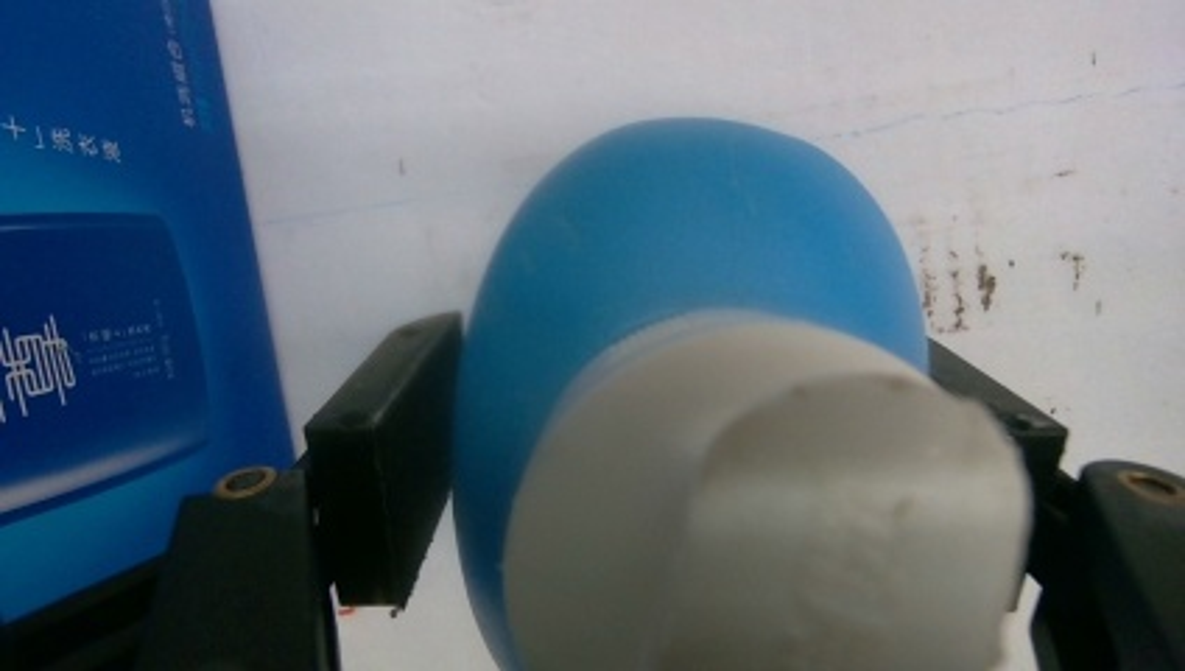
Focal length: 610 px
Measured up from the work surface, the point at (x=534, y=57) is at 0.000 m.
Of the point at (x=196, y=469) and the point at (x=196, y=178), the point at (x=196, y=178) is lower.
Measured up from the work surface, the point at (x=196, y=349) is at 0.045 m.
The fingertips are 0.112 m off the work surface.
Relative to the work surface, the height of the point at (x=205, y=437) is 0.049 m.
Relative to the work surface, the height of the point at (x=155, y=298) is 0.058 m.
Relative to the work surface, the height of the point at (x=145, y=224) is 0.056 m.
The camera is 0.223 m above the work surface.
